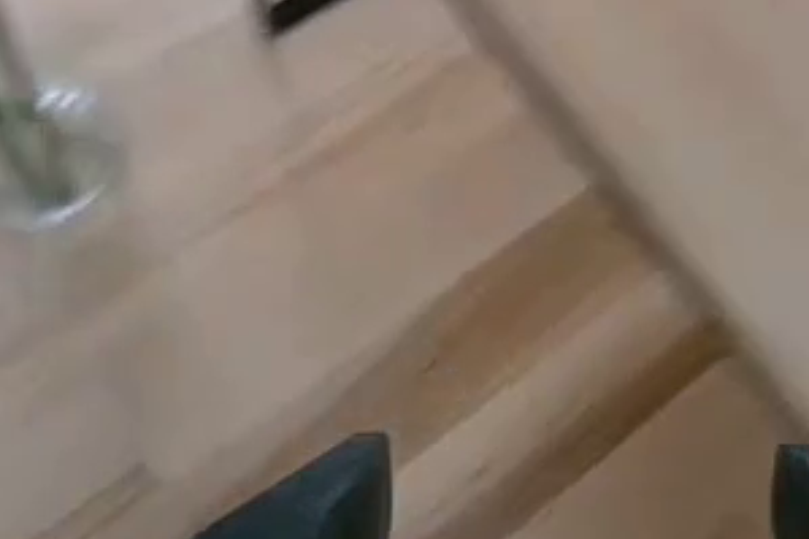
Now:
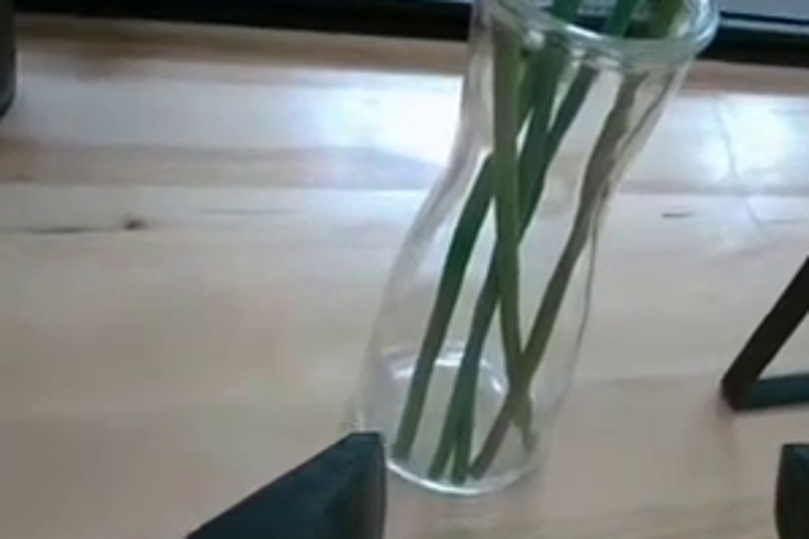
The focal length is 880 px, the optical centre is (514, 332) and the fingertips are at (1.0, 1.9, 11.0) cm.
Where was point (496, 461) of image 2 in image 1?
[82, 179]
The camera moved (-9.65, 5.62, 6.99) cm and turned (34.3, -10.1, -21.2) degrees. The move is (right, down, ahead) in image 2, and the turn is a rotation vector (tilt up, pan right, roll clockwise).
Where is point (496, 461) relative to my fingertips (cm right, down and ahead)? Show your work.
Same point in image 1: (82, 179)
Lens distortion: small
Without the rotation = (82, 179) rotated by (-34.3, 10.1, 21.2) degrees = (234, 591)
Parallax in x = 234 − 496 = -262 px
Pixels from centre = 234 − 514 = -280 px
Depth = (focal length × move right − pixels from centre × move ahead) / parallax = (880 × (-9.65) − (-280) × 6.99) / (-262) = (-8492 − (-1957.2)) / (-262) = -6534.8 / (-262) = 24.9 cm
Right of the camera = (x − centre x) × depth / focal length = (496 − 514) × 24.9 / 880 = -0.5 cm
Down from the camera = (y − centre y) × depth / focal length = (461 − 332) × 24.9 / 880 = 3.7 cm
Offset = (right, down, depth) − fingertips = (-0.5, 3.7, 24.9) − (1.0, 1.9, 11.0) = (-1.5, 1.8, 13.9) cm
Between the fingers? no
